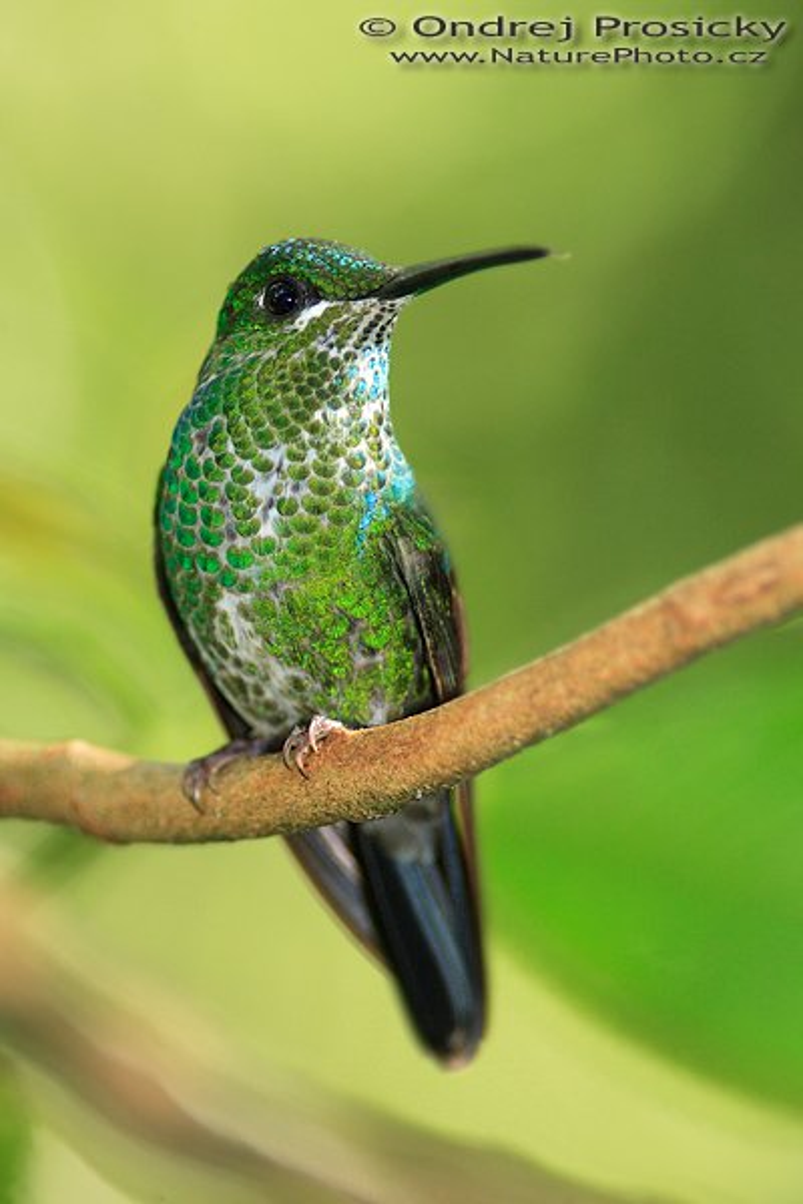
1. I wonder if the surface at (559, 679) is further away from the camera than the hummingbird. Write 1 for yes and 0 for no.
0
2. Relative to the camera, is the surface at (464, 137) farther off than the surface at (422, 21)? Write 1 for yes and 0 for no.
1
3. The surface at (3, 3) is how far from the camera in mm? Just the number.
351
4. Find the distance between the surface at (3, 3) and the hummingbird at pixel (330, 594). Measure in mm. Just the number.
137
